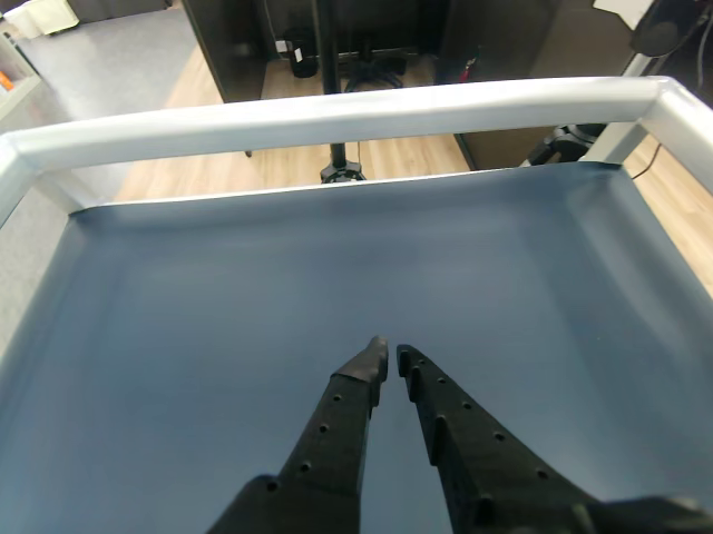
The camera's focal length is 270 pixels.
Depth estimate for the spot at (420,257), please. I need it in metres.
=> 0.209 m
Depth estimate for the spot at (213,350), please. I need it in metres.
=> 0.185 m
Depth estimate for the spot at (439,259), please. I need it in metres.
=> 0.208 m
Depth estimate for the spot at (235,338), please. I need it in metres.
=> 0.188 m
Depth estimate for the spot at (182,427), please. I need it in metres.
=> 0.166 m
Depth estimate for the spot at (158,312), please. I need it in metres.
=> 0.199 m
